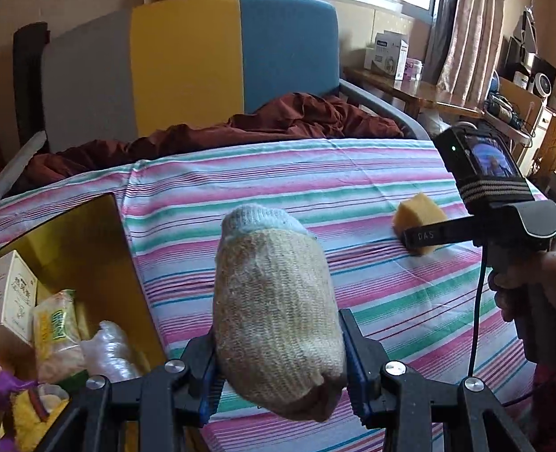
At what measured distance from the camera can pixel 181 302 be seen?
22.8cm

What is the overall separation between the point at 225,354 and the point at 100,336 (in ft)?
0.463

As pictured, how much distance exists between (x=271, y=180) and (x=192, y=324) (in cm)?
23.6

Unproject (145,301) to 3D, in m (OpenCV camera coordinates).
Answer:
(-0.091, 0.051, 0.167)

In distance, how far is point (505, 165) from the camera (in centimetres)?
18.3

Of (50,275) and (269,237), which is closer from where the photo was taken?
(269,237)

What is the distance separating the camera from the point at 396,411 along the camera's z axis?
0.055 meters

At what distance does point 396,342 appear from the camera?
20.8 centimetres

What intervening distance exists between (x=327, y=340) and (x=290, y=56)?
3.289ft

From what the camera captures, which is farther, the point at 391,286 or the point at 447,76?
the point at 447,76

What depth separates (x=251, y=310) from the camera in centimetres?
8.6

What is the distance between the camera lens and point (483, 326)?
213mm

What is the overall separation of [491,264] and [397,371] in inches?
7.29

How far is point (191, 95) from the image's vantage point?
82.6 cm

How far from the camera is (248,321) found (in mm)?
84

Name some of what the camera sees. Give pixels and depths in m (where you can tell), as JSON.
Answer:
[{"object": "wooden desk", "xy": [410, 86], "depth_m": 1.010}, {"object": "dark red quilt", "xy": [241, 126]}, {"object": "sponge", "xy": [414, 216], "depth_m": 0.297}, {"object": "gold box", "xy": [107, 251], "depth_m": 0.267}, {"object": "rolled beige sock", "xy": [274, 309], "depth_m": 0.085}, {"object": "striped bedsheet", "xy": [374, 198], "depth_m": 0.372}]

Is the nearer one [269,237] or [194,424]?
[194,424]

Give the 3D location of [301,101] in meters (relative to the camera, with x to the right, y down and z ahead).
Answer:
(0.057, -0.306, 0.626)
